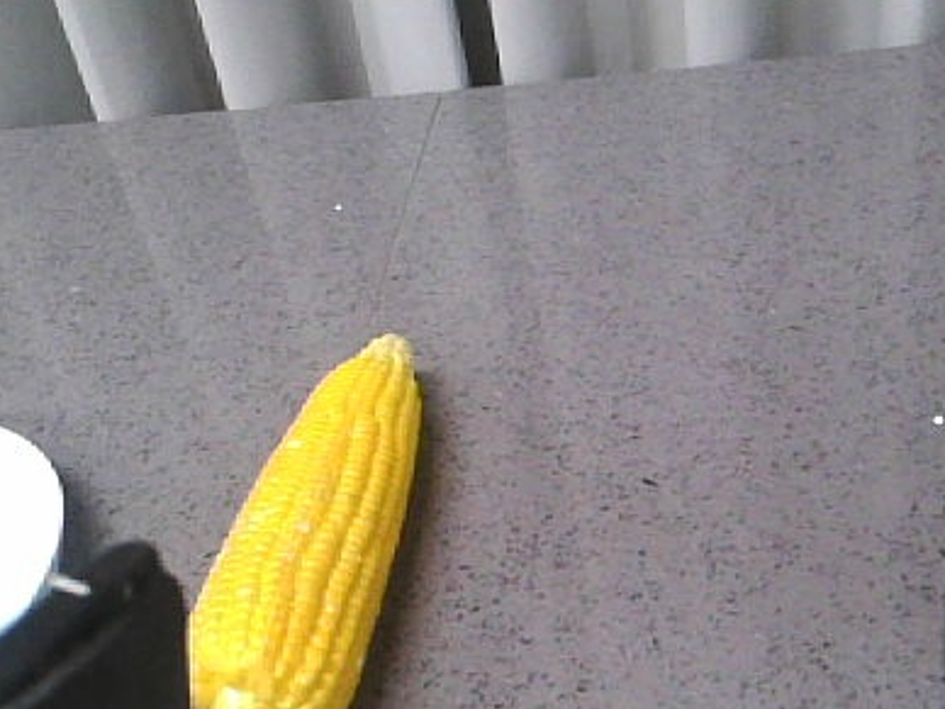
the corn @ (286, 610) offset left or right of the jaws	left by 8cm
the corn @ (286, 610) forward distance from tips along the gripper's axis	18cm
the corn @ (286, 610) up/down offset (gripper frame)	down by 13cm
